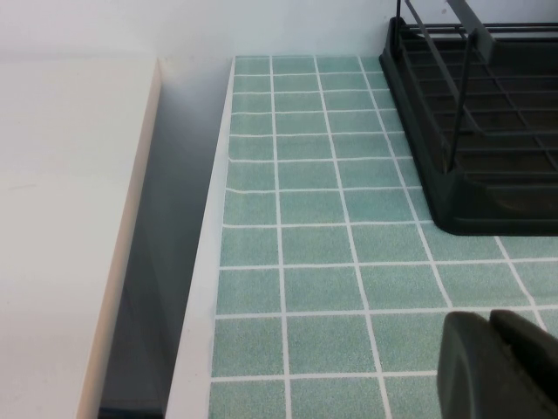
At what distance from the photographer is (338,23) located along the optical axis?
1.909ft

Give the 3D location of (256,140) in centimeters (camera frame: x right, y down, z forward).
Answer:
(-2.1, -6.4, 46.1)

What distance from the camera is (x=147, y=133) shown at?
1.661 ft

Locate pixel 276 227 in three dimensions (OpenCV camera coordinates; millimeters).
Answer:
(-3, 9, 371)

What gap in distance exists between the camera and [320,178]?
417 mm

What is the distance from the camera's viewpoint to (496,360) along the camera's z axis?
90 millimetres

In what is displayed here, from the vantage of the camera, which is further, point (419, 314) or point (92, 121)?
point (92, 121)

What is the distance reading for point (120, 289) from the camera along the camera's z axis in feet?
1.169

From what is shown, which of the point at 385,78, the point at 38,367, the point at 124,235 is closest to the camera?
the point at 38,367

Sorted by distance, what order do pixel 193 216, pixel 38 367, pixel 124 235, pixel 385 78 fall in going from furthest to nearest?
pixel 193 216 → pixel 385 78 → pixel 124 235 → pixel 38 367

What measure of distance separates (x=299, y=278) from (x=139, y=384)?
29.00 inches

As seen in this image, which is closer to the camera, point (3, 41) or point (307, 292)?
point (307, 292)

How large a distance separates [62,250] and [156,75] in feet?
0.973

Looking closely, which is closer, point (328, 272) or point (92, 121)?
point (328, 272)

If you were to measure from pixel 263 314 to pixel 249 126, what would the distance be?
222mm

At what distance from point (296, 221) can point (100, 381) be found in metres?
0.162

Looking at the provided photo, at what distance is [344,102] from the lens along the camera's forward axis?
0.515m

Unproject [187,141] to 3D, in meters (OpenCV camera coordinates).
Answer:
(-0.117, -0.092, 0.669)

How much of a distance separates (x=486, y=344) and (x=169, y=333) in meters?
0.840

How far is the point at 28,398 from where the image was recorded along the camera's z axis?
271mm

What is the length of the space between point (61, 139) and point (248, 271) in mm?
239

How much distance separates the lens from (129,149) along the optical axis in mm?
457

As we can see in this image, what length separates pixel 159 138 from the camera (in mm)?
666
